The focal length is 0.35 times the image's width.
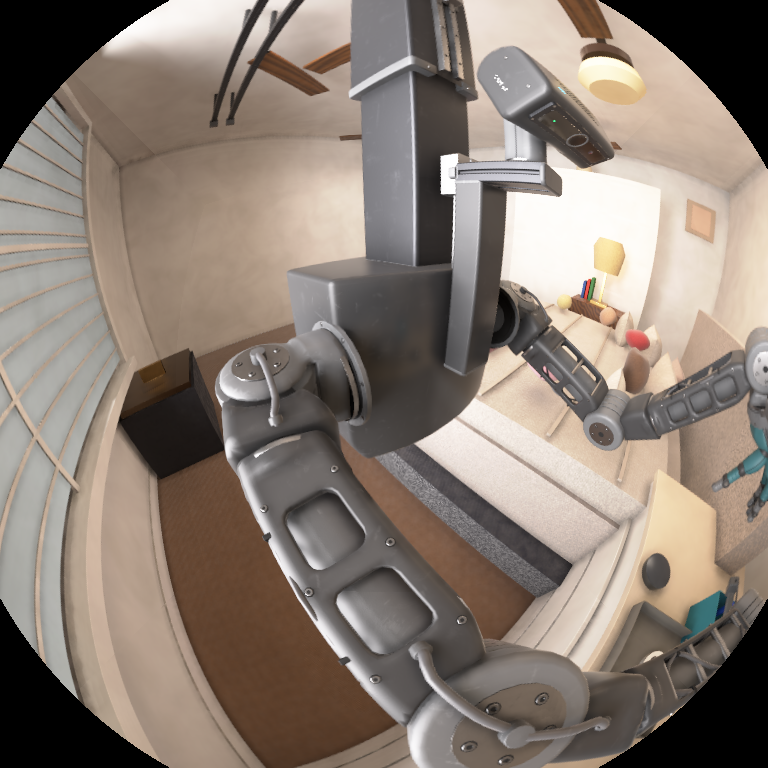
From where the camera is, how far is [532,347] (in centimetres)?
46.4

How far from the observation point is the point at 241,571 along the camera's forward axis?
932 mm

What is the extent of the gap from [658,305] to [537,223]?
182.5 cm

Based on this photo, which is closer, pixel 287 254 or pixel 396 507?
pixel 396 507

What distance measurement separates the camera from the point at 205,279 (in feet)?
8.235

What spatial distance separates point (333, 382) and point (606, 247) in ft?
8.680

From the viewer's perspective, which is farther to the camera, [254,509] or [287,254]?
[287,254]

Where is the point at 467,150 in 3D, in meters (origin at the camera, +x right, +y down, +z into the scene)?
(0.112, -0.314, 0.246)

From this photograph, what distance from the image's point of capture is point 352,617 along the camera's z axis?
0.107 meters

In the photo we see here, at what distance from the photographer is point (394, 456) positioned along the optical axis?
1251 millimetres

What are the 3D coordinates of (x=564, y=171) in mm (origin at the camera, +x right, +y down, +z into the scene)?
(1872, -2204, 1652)

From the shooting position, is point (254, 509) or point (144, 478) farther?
point (144, 478)

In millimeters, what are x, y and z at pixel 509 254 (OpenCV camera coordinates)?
(1867, -1927, 3315)

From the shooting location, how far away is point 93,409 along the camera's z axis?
738 mm

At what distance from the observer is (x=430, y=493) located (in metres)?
1.106

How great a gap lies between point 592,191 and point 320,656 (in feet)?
12.857

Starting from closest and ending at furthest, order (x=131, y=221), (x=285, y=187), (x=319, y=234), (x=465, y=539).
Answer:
(x=465, y=539), (x=131, y=221), (x=285, y=187), (x=319, y=234)

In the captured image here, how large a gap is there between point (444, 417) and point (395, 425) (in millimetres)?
103

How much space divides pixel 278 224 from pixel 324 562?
11.911 feet

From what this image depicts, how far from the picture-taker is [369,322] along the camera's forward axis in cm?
27.3

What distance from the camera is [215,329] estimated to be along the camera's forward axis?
2.868 meters

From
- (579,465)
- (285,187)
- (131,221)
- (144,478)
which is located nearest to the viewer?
(579,465)

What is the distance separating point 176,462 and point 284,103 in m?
3.170
